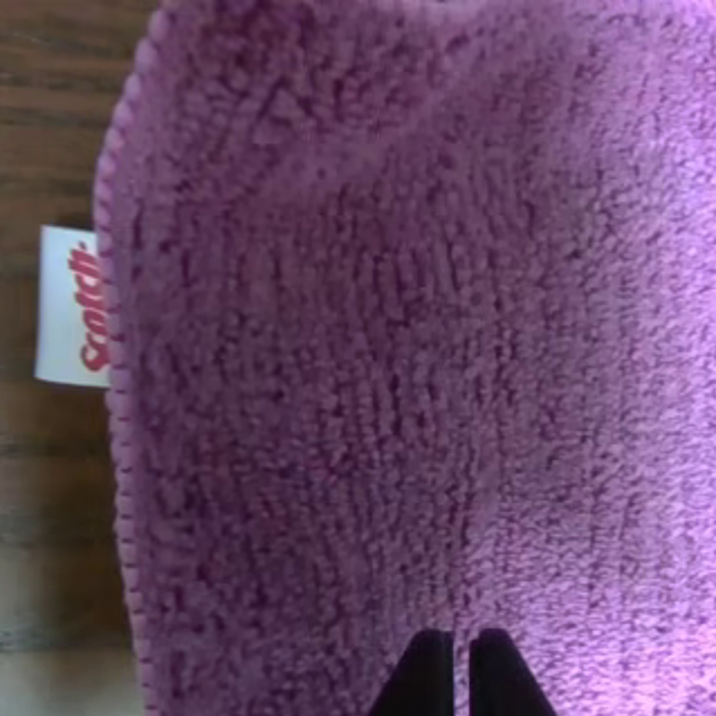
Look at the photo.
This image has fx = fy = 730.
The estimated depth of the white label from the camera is 98 millimeters.
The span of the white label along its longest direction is 21 millimeters.
